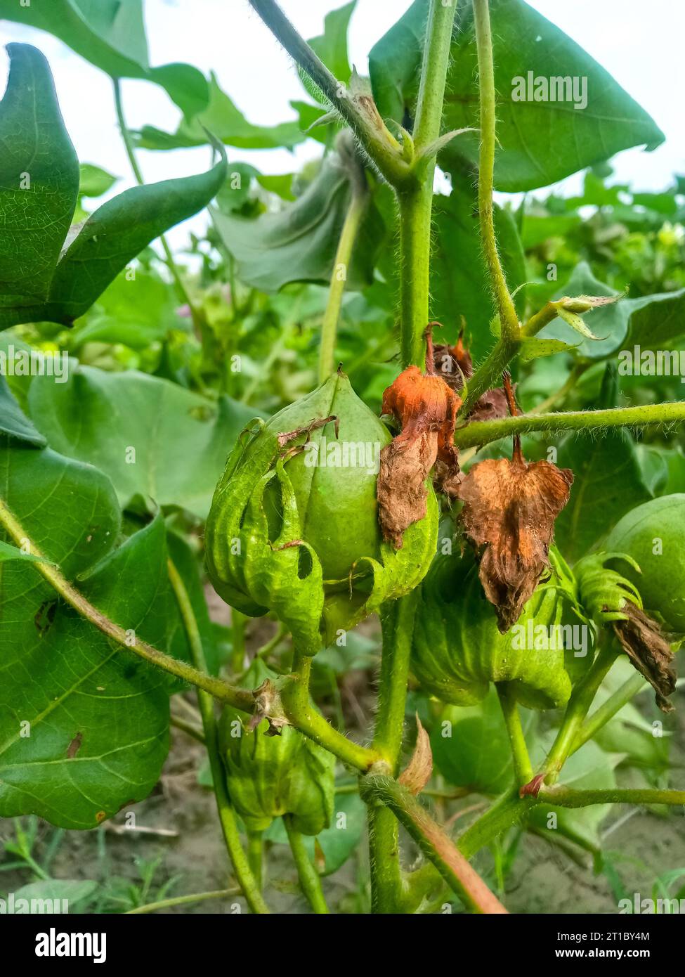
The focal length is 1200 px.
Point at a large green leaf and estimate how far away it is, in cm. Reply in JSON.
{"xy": [140, 433], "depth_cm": 30.7}
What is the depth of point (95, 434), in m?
0.29
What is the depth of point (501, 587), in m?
0.19
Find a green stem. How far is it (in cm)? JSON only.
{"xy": [214, 753], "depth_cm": 22.9}
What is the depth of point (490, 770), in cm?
27.5
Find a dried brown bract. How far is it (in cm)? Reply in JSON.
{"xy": [512, 523], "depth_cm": 18.8}
